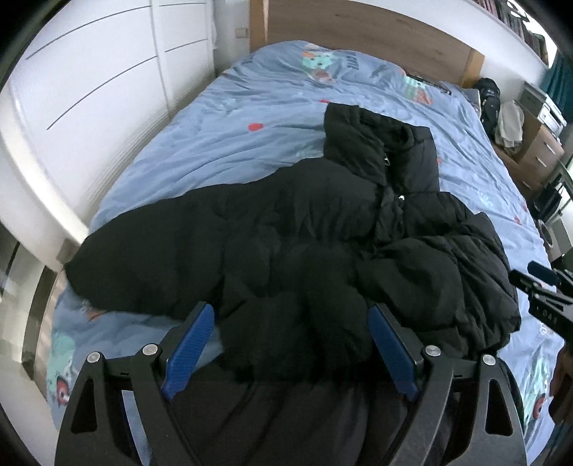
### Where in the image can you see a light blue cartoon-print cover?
[214, 143]

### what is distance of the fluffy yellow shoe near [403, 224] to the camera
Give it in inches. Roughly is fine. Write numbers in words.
Not in this picture.

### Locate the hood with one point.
[353, 138]

